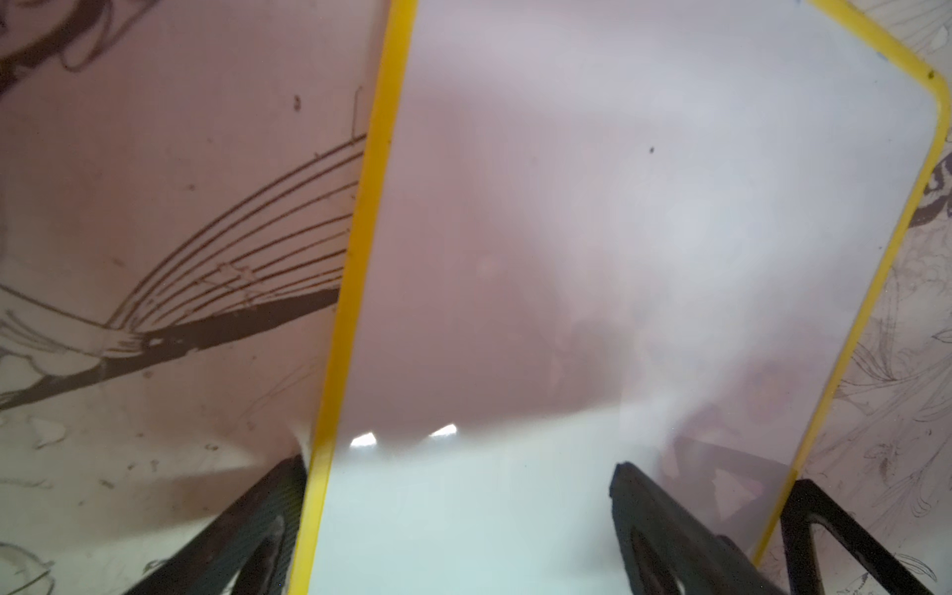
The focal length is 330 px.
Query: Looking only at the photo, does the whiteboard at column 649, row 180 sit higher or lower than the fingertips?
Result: higher
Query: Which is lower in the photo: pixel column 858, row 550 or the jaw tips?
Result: pixel column 858, row 550
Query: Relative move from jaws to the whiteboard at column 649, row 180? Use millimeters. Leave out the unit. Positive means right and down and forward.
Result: +56, -71, +40
